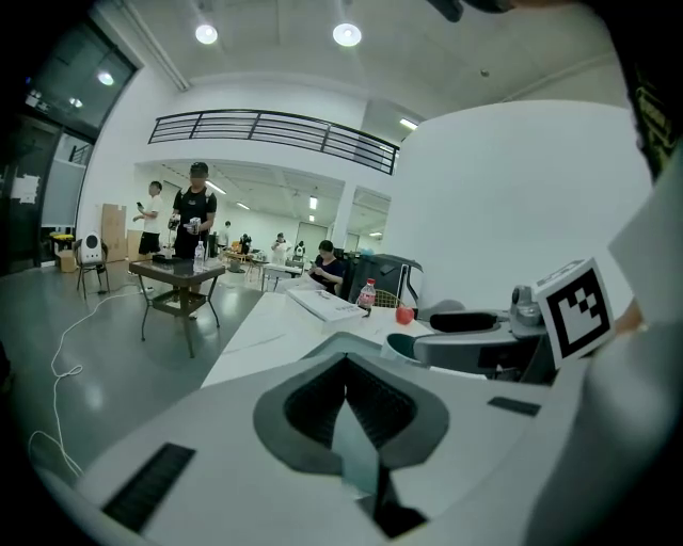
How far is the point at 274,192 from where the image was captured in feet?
13.99

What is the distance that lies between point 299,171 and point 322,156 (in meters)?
0.53

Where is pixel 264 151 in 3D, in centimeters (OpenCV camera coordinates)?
(-146.0, -231.9, 241.4)

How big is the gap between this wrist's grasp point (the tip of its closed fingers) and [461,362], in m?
0.10

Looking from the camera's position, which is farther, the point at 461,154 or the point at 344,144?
the point at 344,144

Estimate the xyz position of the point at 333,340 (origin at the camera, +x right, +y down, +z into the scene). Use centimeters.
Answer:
(-2.3, 17.8, 41.8)

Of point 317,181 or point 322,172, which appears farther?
point 317,181

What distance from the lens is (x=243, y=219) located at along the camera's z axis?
4.80 metres

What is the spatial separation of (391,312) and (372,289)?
21.7cm

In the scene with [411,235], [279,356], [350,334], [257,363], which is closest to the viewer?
[257,363]

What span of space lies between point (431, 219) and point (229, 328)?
2676 mm

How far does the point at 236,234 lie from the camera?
15.802 feet

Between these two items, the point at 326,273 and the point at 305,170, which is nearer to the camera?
the point at 326,273

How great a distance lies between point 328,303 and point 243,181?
15.901 ft

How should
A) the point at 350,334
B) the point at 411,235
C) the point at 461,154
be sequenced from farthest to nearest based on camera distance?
1. the point at 411,235
2. the point at 461,154
3. the point at 350,334

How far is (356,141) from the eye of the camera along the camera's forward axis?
9.034 feet

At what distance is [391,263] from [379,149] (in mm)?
2950

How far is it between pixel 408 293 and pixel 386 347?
1470 mm

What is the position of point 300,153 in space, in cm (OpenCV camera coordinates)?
(-77.8, -229.2, 254.2)

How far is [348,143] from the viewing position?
8.912 feet

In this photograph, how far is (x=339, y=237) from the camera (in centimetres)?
289.1

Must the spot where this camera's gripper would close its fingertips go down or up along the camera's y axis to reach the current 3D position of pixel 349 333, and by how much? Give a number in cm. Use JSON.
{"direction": "down", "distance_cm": 11.5}

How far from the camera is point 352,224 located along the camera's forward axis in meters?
5.22

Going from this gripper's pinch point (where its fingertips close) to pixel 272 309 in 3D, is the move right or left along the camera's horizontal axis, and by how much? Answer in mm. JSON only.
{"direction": "left", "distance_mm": 250}

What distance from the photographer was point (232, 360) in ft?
0.83

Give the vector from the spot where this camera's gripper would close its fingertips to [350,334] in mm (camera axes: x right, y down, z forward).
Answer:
(17, 118, 338)

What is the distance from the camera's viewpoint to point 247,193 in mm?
4495
